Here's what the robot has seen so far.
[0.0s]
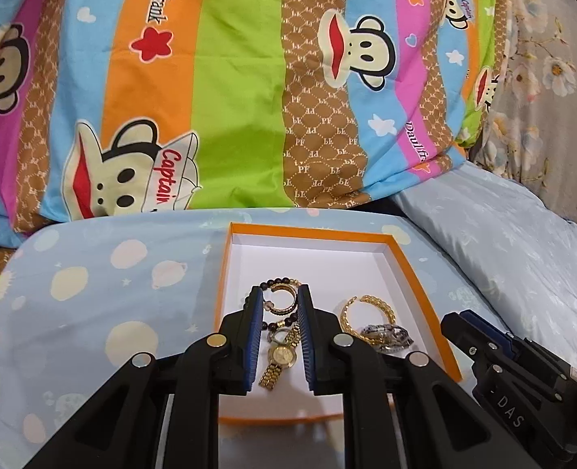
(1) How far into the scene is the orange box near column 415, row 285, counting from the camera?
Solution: I'd estimate 9.8 inches.
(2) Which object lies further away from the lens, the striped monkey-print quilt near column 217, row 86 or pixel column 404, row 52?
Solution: Pixel column 404, row 52 sits farther back.
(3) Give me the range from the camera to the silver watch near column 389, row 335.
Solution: Depth: 8.1 inches.
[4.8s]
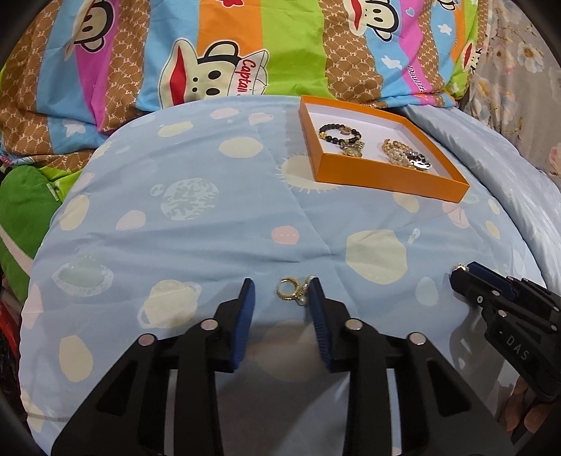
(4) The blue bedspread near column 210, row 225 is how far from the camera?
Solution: Maybe 6.1 inches.
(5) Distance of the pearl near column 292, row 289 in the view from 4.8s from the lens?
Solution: The depth is 5.0 inches.
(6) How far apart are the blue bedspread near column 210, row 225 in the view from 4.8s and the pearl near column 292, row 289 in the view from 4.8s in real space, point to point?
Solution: 3.0 inches or so.
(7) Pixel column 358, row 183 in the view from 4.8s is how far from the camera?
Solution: Around 7.8 inches.
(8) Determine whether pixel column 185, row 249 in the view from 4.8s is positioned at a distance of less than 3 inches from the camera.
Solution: no
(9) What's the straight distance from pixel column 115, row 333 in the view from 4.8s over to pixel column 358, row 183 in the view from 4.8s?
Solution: Straight line: 9.2 inches.
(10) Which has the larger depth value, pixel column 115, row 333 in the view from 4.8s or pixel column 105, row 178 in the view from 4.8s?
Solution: Farther: pixel column 105, row 178 in the view from 4.8s
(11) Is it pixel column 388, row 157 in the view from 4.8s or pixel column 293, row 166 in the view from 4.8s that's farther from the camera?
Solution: It would be pixel column 388, row 157 in the view from 4.8s.
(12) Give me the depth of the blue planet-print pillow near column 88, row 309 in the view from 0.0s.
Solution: It's 6.9 inches away.
